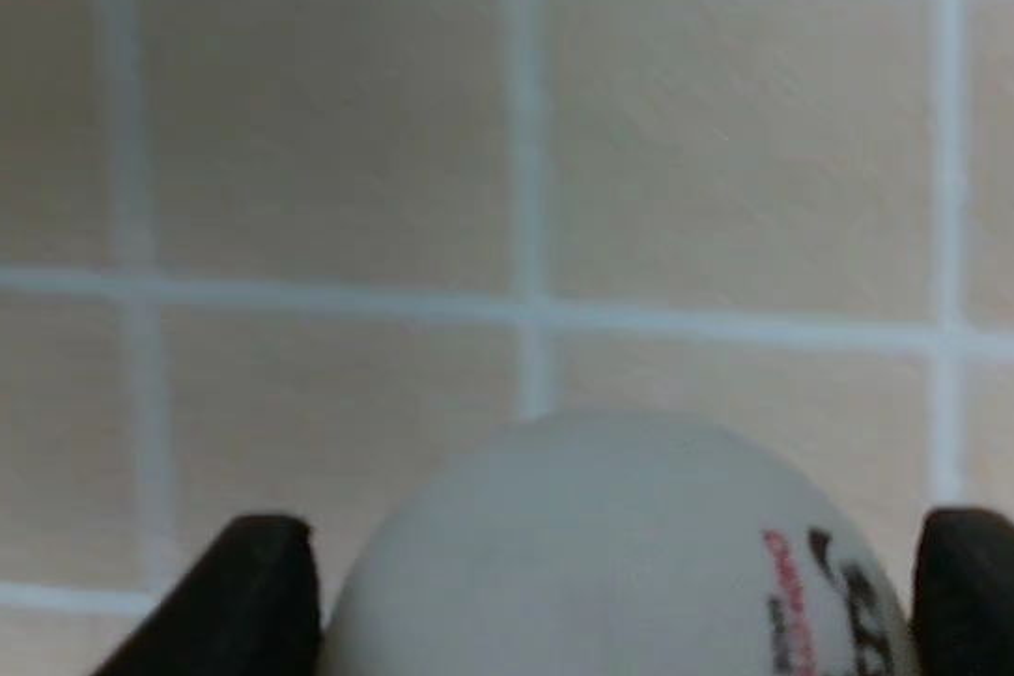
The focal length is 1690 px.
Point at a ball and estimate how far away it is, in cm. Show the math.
Position in the image: (622, 658)
Opposite edges: (327, 627), (908, 627)
Apparent span = 908 - 327 = 581 px
Physical span ~ 3.5 cm
Depth = focal length * physical span / apparent span = 1690 * 3.5 / 581 = 10.2 cm
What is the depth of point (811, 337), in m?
0.191
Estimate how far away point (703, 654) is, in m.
0.095
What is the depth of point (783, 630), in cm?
9.7
